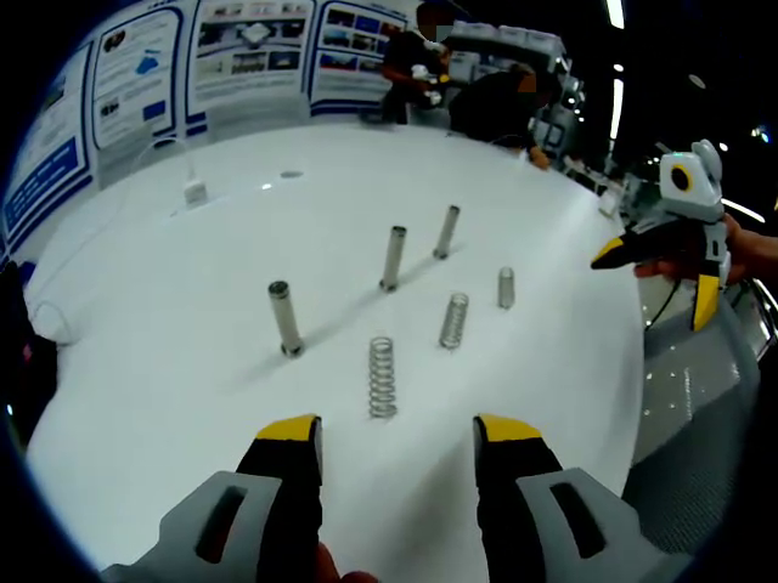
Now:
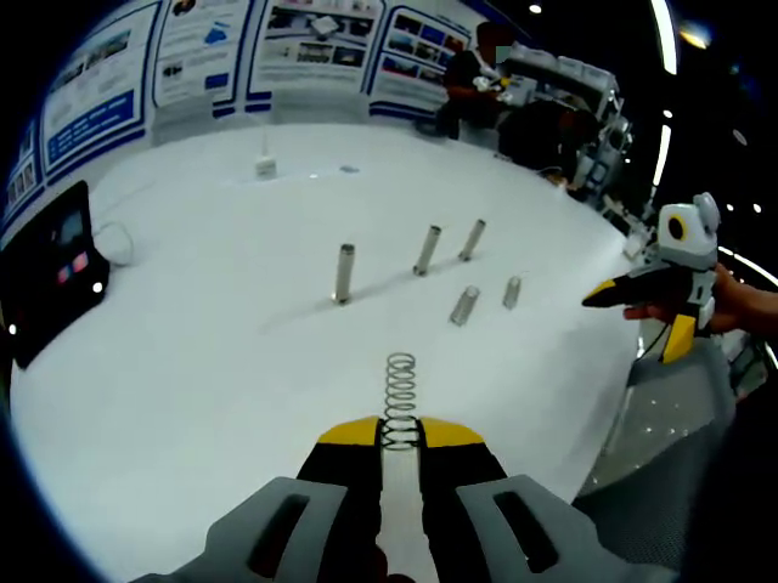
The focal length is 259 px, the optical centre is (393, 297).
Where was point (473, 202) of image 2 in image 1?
[435, 190]
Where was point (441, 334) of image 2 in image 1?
[431, 362]
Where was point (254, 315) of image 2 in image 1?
[196, 390]
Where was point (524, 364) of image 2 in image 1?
[536, 377]
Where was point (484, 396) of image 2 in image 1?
hidden
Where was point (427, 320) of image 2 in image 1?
[409, 351]
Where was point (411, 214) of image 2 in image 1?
[367, 214]
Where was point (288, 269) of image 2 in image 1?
[226, 318]
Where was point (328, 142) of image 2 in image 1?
[268, 151]
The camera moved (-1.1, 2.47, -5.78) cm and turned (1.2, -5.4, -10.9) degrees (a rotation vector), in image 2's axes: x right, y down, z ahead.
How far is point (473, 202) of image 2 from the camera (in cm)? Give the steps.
In image 1: (435, 190)
Lens distortion: too large to triangulate
Depth by eye ≈ 49.5 cm
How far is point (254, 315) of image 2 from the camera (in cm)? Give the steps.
In image 1: (196, 390)
Lens distortion: too large to triangulate
Depth by eye ≈ 19.5 cm
